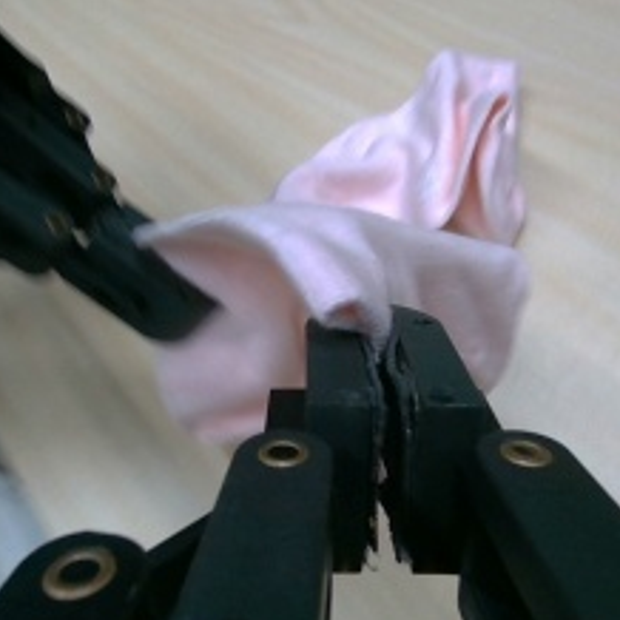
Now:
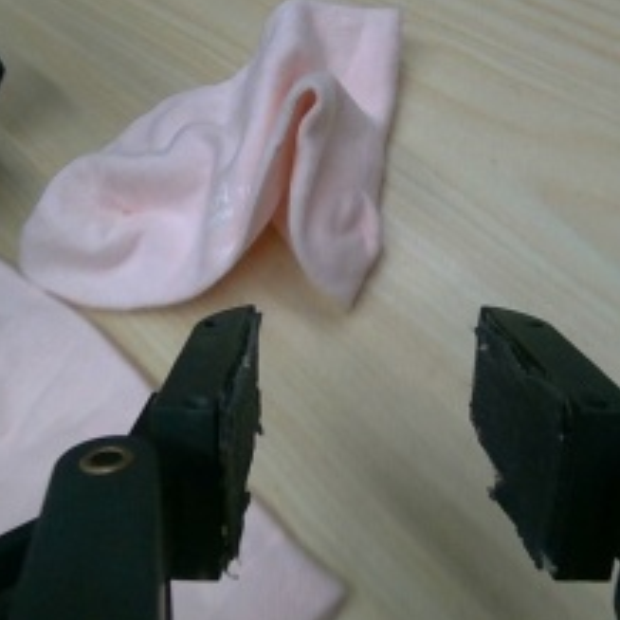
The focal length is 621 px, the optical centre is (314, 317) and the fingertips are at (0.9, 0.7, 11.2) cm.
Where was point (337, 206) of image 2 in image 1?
[504, 180]
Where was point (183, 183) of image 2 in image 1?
[384, 178]
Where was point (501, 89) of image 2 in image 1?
[599, 120]
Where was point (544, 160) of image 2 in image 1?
out of view
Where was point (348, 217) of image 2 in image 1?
[508, 191]
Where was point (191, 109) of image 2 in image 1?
[380, 126]
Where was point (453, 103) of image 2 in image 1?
[563, 129]
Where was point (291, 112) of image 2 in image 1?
[487, 112]
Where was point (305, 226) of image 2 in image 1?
[492, 188]
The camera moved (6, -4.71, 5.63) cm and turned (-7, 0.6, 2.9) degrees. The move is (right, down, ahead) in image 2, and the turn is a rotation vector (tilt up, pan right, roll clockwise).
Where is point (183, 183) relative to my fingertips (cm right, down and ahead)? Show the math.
Match in image 1: (384, 178)
Lens distortion: small
Without the rotation = (384, 178) rotated by (7, -0.6, -2.9) degrees = (371, 93)
Disparity in x = 371 − 183 = 188 px
Pixels from centre = 371 − 314 = 57 px
Depth = (focal length × move right − pixels from centre × move ahead) / disparity = (621 × 6 − 57 × 5.63) / 188 = (3726 − 320.91) / 188 = 3405.09 / 188 = 18.1 cm
Right of the camera = (x − centre x) × depth / focal length = (183 − 314) × 18.1 / 621 = -3.8 cm
Down from the camera = (y − centre y) × depth / focal length = (183 − 317) × 18.1 / 621 = -3.9 cm
From the fingertips = (right, down, depth) − fingertips = (-3.8, -3.9, 18.1) − (0.9, 0.7, 11.2) = (-4.7, -4.6, 6.9) cm
Would closing now pinch that exact spot? no
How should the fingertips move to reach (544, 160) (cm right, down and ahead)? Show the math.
Match in image 1: out of view, so can't triangulate
Depth by eye ≈ 17.2 cm
Right of the camera = (x − centre x) × depth / focal length = (544 − 314) × 17.2 / 621 = 6.4 cm
Down from the camera = (y − centre y) × depth / focal length = (160 − 317) × 17.2 / 621 = -4.3 cm
From the fingertips = (right, down, depth) − fingertips = (6.4, -4.3, 17.2) − (0.9, 0.7, 11.2) = (5.5, -5.0, 6.0) cm
Would closing now pinch that exact spot? no
